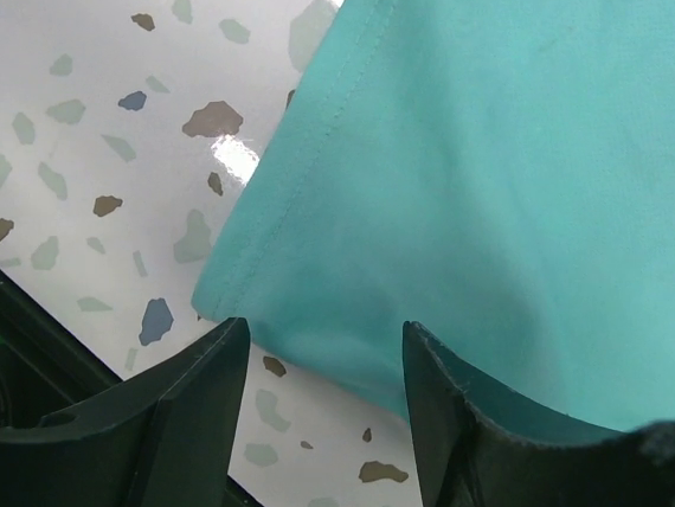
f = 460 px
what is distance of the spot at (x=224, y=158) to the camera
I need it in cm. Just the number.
17.0
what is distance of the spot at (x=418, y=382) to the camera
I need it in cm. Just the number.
11.9
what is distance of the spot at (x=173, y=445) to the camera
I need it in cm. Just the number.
8.6
